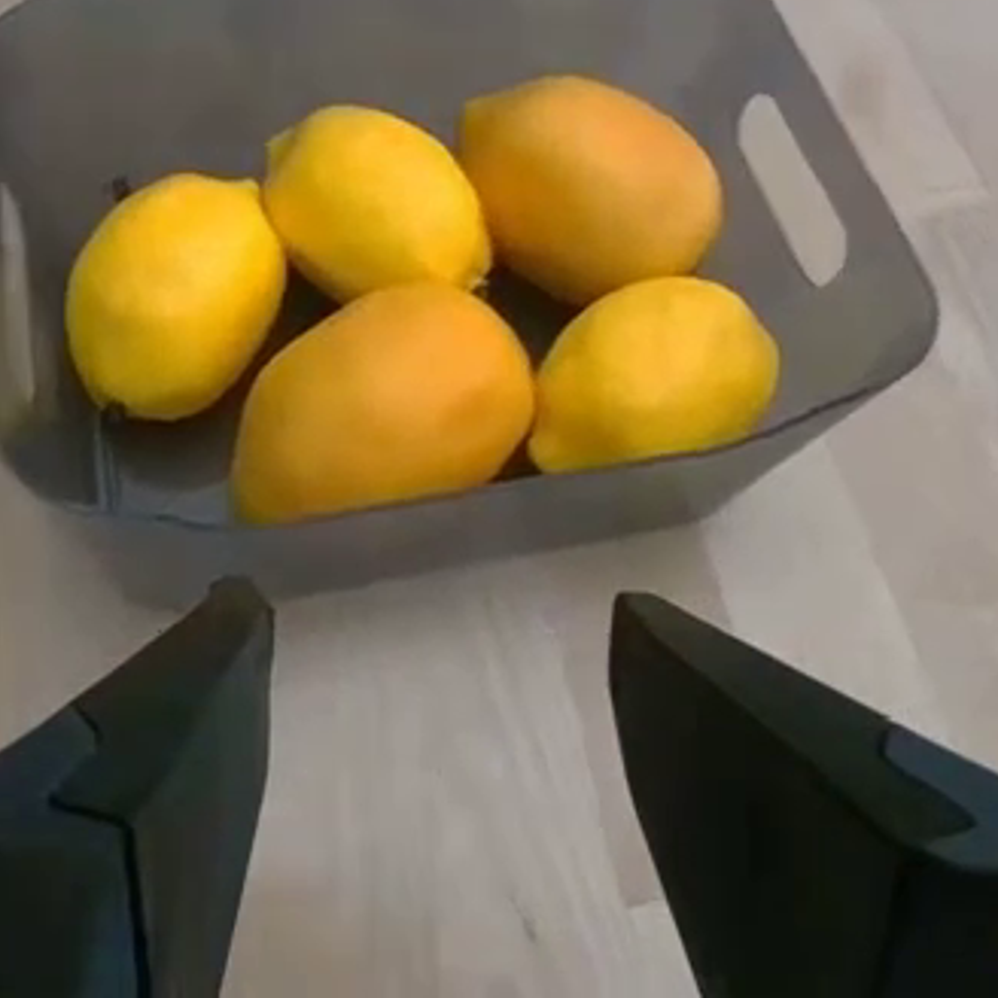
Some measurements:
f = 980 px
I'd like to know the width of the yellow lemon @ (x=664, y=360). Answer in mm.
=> 42 millimetres.
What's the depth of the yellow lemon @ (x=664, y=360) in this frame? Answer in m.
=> 0.228 metres.
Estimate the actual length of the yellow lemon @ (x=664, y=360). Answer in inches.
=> 2.4 inches.
